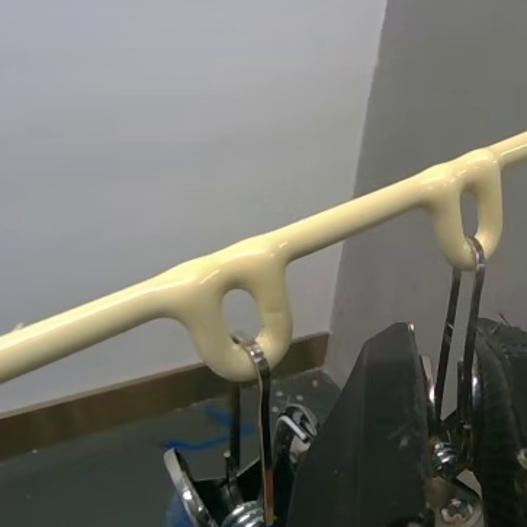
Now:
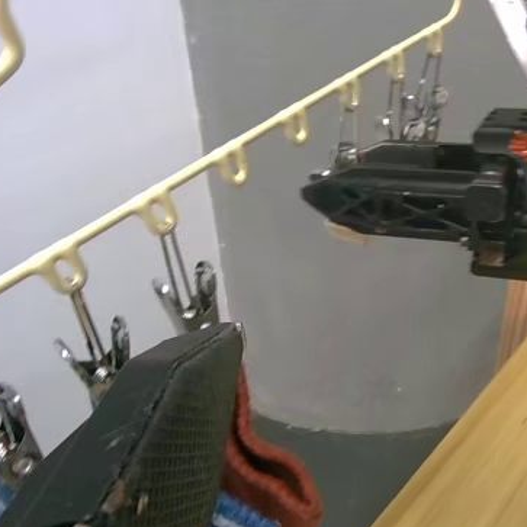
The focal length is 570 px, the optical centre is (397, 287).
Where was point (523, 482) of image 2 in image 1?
out of view
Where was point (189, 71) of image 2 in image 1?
[382, 12]
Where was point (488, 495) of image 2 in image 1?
out of view
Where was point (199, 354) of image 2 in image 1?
on the gripper
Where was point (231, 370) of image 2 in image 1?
on the gripper
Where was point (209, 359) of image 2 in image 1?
on the gripper
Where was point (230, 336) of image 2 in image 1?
on the gripper
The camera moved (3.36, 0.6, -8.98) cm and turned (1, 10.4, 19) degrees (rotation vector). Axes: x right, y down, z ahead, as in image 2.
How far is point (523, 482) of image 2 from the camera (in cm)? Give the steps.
In image 1: out of view, so can't triangulate
Depth ≈ 37.7 cm
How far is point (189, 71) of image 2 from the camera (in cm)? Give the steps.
In image 1: (382, 12)
Lens distortion: small
Without the rotation = (382, 12) rotated by (-1, -10.4, -19) degrees = (189, 52)
Shift in y = 52 − 71 = -19 px
Pixels from centre = 52 − 287 = -235 px
Depth = (focal length × move down − pixels from centre × move ahead) / shift = (570 × 0.6 − (-235) × (-8.98)) / (-19) = (342 − 2110.3) / (-19) = -1768.3 / (-19) = 93.1 cm
